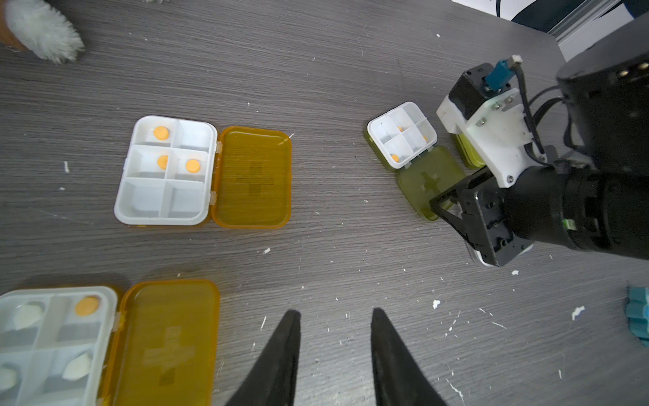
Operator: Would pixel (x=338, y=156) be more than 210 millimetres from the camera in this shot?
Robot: yes
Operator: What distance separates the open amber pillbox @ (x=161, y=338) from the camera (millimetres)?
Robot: 169 millimetres
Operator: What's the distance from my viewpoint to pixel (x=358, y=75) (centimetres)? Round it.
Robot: 33 centimetres
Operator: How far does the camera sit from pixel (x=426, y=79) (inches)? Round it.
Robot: 15 inches
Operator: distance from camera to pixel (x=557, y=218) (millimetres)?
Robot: 151 millimetres
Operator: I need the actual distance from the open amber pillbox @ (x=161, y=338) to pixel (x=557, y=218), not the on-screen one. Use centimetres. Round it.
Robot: 29 centimetres
